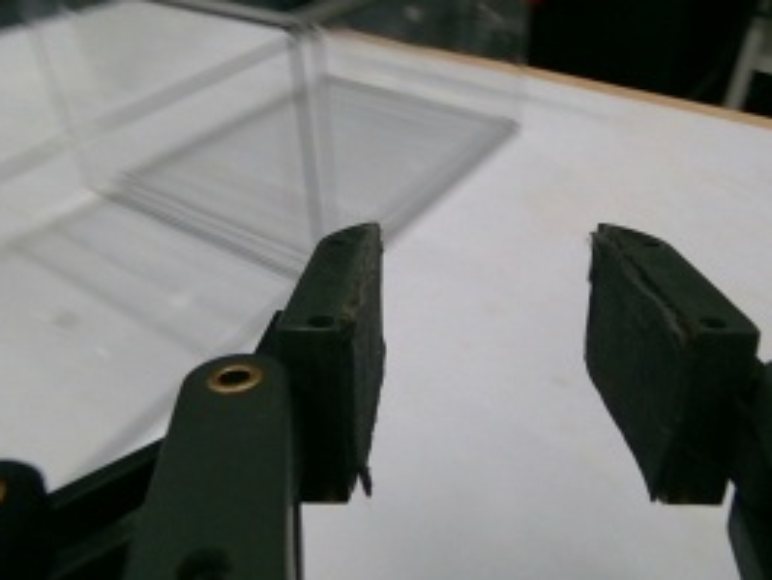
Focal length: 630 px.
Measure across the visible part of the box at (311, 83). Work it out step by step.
Physical span: about 23.8 cm
Edges: (66, 125), (525, 48)
Span in pixels = sqrt((525 - 66)^2 + (125 - 48)^2) = 465 px
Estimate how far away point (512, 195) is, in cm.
32.9
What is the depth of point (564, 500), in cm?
19.0
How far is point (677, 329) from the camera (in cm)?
7.5
